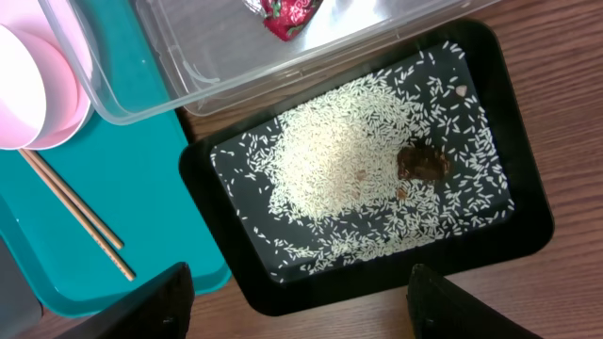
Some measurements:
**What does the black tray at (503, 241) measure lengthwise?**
272 mm

